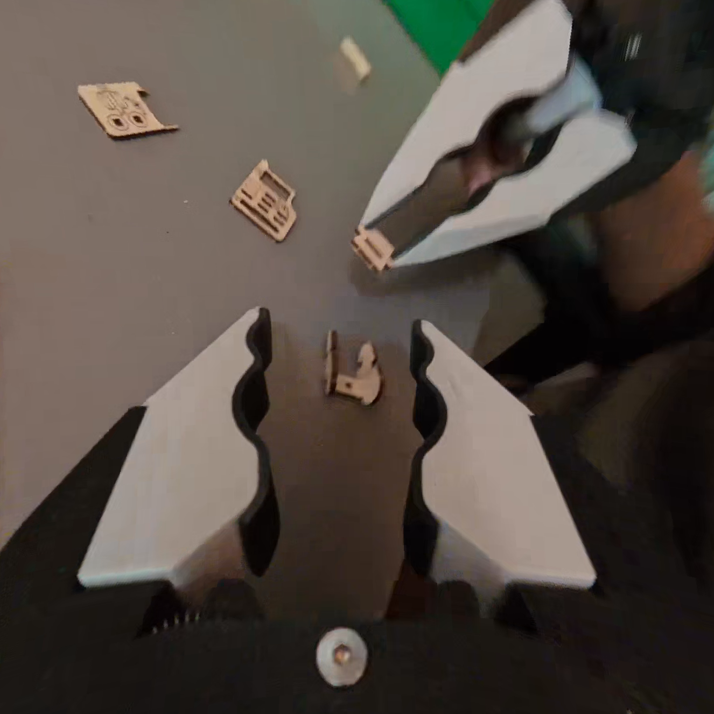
### Between the spot at (299, 410) and the spot at (368, 92), which is nearer the lens?
The spot at (299, 410) sits closer.

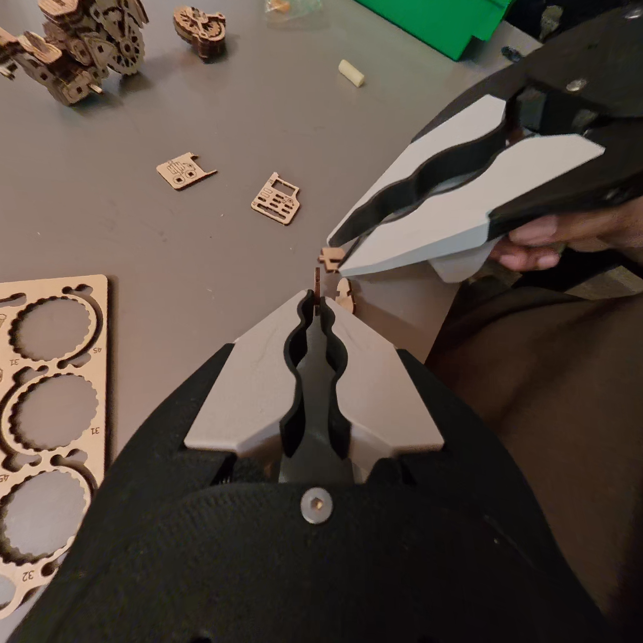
### Between the spot at (612, 560) and the spot at (217, 312), which is nearer the lens?
The spot at (612, 560) sits closer.

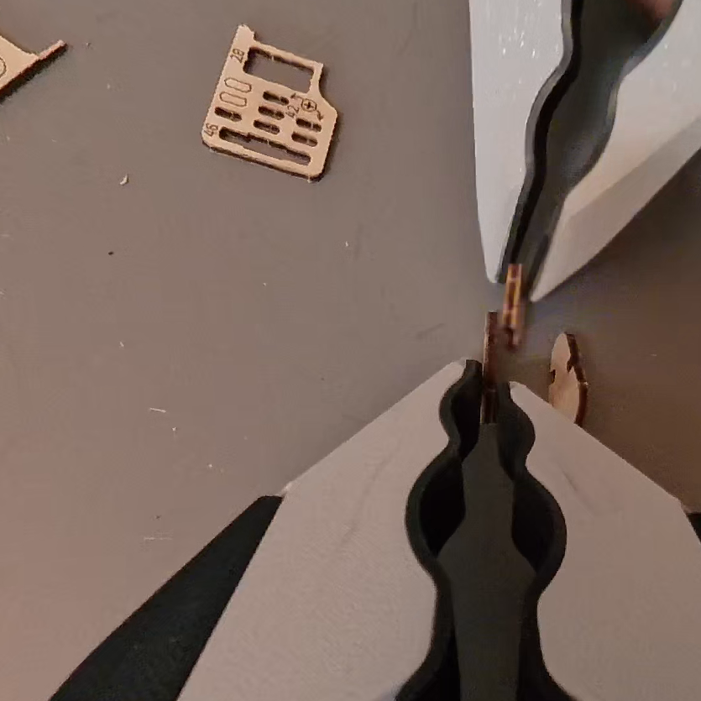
### Between the spot at (411, 197) and the spot at (4, 494), which is nearer the lens?
The spot at (4, 494) sits closer.

